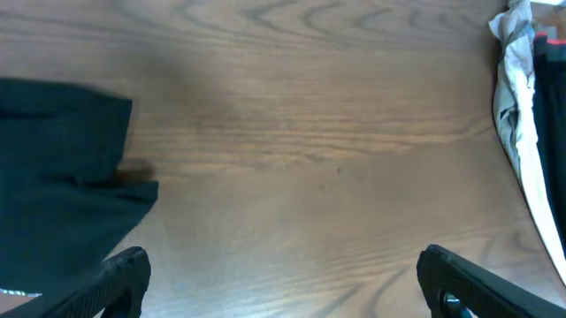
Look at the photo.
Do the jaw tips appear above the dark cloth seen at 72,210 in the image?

no

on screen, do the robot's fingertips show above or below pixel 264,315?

above

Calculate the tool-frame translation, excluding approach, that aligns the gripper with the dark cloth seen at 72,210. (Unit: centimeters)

left 19.6 cm / down 8.6 cm

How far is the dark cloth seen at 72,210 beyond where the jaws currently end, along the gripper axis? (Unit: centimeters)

14.4 cm

